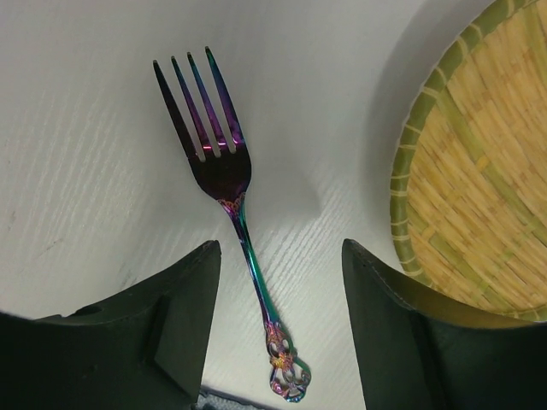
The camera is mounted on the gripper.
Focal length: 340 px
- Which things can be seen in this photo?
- A shiny multicoloured fork, part of a round woven basket, two black gripper fingers and a bit of a greyish item at the bottom edge, all over a pale surface.
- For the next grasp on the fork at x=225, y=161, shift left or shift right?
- Compared with the jaws, the fork at x=225, y=161 is off to the left.
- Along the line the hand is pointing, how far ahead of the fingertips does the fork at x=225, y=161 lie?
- The approach depth from the fingertips to the fork at x=225, y=161 is about 3.0cm.
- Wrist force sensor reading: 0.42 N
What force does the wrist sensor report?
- 0.42 N
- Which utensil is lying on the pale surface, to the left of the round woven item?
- A fork
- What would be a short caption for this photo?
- Iridescent fork beside a woven basket
